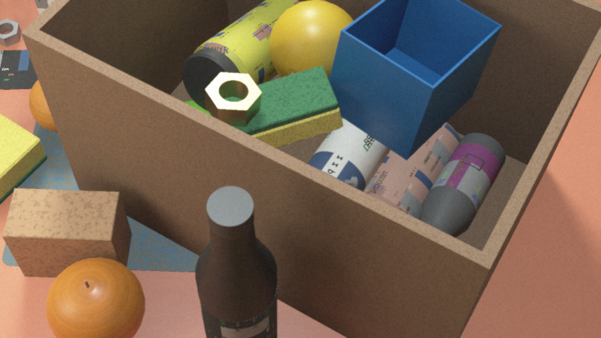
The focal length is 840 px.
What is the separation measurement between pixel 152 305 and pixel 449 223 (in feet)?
0.889

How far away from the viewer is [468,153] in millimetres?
735

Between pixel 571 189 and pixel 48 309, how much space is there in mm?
500

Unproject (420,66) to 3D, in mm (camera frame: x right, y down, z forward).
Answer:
(108, -93, 762)

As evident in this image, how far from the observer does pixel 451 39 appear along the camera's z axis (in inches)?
28.63

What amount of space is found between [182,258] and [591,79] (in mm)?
475

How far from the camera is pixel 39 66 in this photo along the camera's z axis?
654 millimetres

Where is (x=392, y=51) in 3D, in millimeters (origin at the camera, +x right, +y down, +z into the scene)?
(84, -107, 770)

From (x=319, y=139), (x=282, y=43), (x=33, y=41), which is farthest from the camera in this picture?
(x=319, y=139)

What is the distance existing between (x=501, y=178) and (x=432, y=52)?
158 mm

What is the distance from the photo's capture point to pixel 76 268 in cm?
68.9

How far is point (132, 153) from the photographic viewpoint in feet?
2.242

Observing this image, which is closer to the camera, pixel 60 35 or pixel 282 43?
pixel 60 35

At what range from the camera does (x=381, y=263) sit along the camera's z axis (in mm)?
599

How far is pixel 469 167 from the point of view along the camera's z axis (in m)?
0.722

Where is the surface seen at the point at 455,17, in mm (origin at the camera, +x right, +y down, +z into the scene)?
(131, -129, 712)

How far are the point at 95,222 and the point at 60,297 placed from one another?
2.69 inches

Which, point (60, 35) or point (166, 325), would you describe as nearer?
point (60, 35)

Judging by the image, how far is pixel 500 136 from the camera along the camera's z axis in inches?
32.48

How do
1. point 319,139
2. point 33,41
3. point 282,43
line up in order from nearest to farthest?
point 33,41, point 282,43, point 319,139

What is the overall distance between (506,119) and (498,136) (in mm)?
29

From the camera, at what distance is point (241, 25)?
2.529ft
